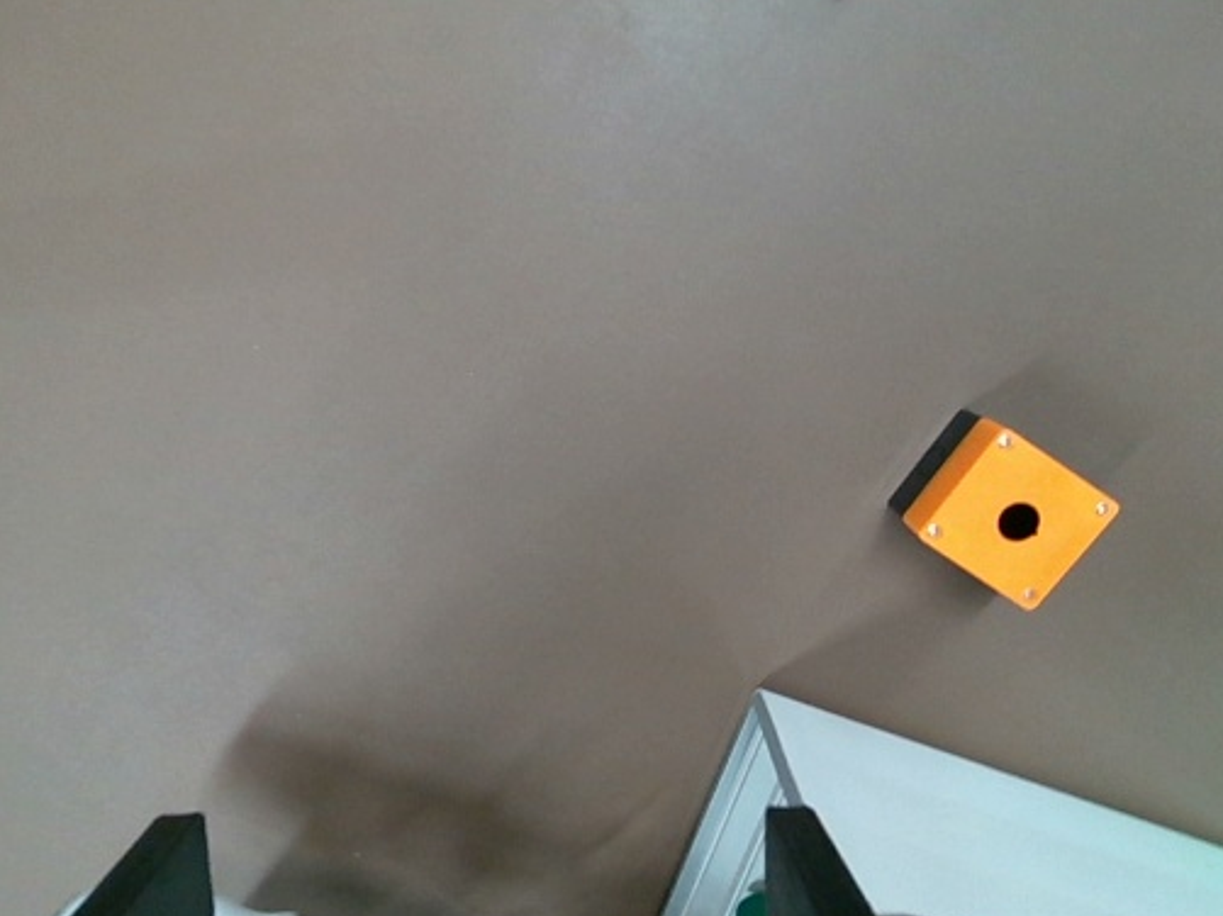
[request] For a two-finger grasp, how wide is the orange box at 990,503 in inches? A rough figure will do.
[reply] around 4 inches
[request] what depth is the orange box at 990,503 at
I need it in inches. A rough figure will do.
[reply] around 19 inches
